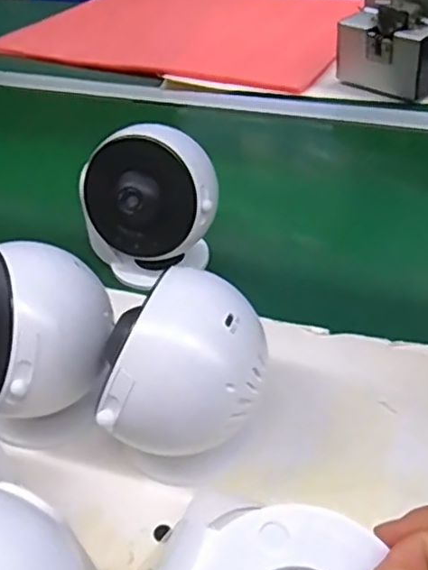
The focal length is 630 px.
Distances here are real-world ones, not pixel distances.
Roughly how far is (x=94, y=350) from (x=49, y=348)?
34mm

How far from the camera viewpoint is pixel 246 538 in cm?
21.7

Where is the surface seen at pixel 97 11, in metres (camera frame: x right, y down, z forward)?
(-0.212, -0.499, 1.173)

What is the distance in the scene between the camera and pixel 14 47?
3.335 ft

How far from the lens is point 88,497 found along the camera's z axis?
15.55 inches

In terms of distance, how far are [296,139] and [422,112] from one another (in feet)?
1.762

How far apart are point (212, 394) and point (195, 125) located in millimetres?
996

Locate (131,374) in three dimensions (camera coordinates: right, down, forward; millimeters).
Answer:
(-42, 46, 323)

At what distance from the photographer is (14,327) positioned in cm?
35.1

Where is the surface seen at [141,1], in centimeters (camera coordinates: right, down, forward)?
(-13.5, -53.0, 120.2)

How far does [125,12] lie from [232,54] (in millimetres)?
225

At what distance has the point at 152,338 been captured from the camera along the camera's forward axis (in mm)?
325

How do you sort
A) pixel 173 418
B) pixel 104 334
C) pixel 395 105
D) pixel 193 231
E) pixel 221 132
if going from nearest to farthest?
pixel 173 418, pixel 104 334, pixel 193 231, pixel 395 105, pixel 221 132

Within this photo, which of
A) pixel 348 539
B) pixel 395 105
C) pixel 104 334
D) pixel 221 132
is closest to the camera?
pixel 348 539

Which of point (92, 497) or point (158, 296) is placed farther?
point (92, 497)

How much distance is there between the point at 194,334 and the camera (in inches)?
12.94

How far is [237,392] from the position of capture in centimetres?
33.5

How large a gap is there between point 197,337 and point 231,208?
1.033 m

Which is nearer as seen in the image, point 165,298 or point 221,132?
point 165,298

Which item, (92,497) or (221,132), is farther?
(221,132)

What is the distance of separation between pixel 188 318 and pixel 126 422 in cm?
6.4

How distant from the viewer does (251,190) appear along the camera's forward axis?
1.330 metres

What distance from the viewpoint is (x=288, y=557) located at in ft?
0.701
